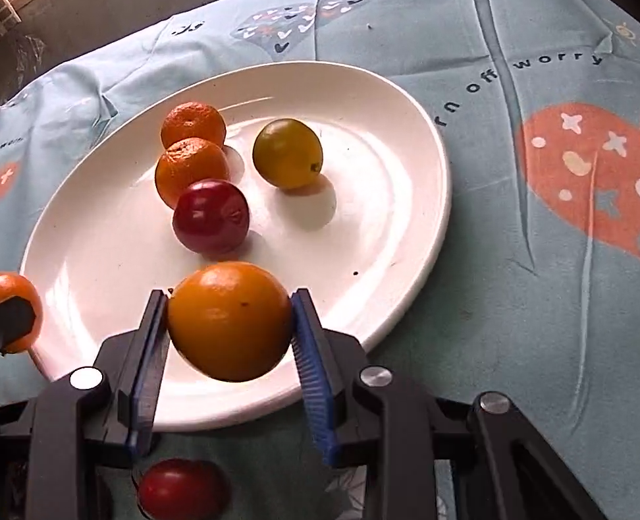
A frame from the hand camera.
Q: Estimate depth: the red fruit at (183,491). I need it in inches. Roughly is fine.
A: 5 inches.
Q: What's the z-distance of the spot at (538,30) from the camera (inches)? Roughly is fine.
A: 10 inches.
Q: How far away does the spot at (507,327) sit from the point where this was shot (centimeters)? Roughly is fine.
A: 15 centimeters.
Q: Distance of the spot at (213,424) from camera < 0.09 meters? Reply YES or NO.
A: NO.
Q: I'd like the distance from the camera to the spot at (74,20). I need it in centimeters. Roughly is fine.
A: 85 centimeters.
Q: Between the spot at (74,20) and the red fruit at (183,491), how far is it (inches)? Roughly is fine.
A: 49 inches.
